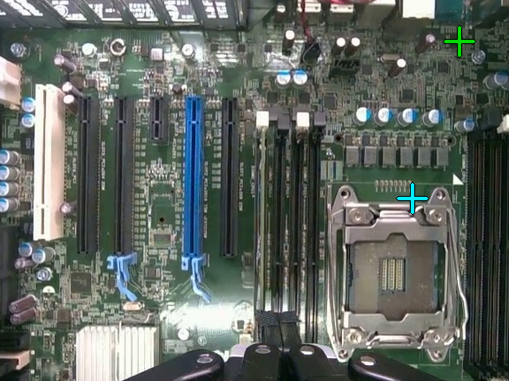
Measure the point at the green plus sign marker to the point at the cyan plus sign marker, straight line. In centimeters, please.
Roughly 9.9 centimetres in a straight line.
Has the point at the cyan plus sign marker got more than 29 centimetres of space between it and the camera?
no
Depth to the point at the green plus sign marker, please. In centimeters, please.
Looks like 20.5 centimetres.
